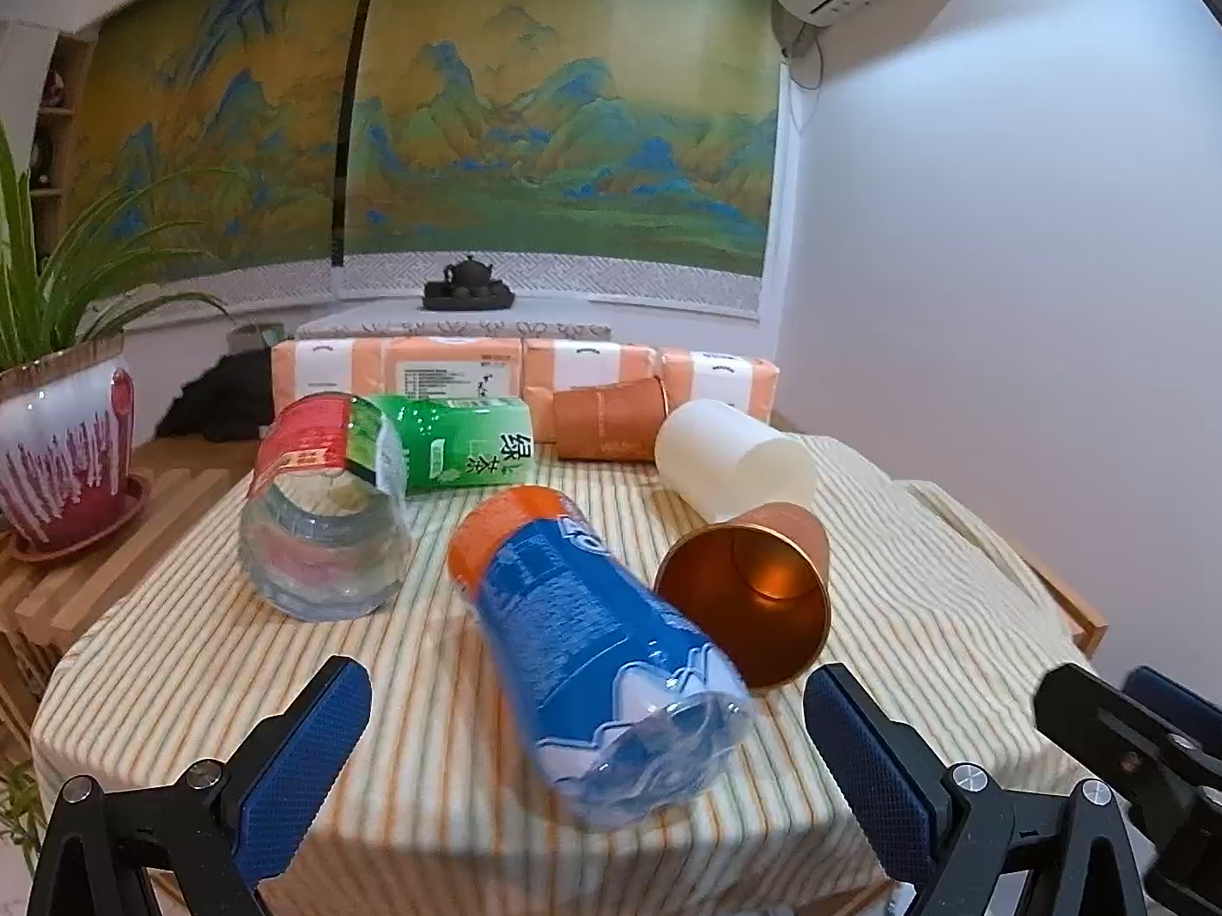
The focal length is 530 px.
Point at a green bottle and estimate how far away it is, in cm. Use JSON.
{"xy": [454, 445], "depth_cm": 33.4}
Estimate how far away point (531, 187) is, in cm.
152.9
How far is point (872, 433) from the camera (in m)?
1.284
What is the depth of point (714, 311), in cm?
176.8
